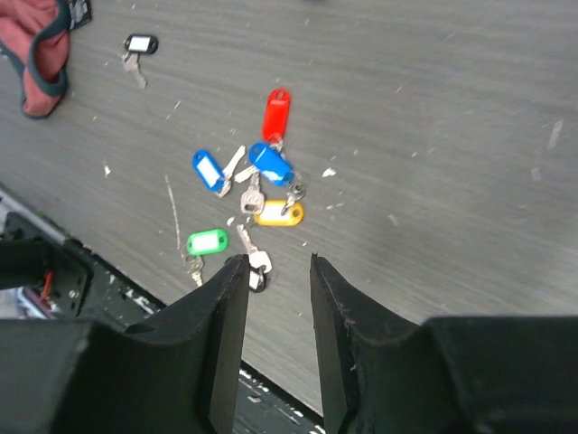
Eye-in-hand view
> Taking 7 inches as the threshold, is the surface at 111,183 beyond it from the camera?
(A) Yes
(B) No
(A) Yes
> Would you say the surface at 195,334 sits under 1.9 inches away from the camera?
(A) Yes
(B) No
(B) No
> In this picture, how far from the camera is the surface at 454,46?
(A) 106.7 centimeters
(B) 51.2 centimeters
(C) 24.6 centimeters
(C) 24.6 centimeters
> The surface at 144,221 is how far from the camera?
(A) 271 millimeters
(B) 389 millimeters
(B) 389 millimeters
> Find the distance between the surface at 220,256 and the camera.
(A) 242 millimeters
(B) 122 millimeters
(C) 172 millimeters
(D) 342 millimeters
(D) 342 millimeters
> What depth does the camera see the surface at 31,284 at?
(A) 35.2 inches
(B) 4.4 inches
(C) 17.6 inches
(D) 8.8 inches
(C) 17.6 inches
